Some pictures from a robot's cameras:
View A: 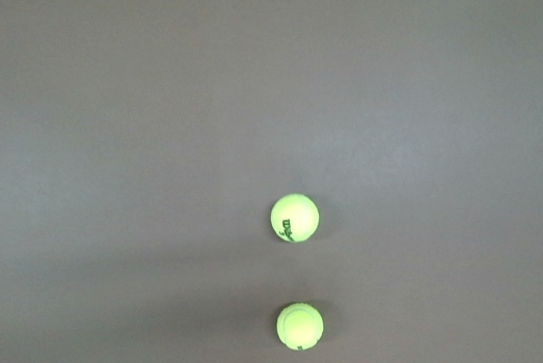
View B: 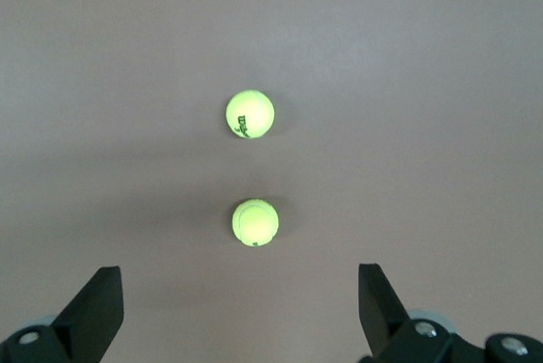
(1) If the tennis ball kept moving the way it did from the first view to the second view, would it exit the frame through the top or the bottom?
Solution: The top
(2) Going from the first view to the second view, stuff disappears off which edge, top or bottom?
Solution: Top
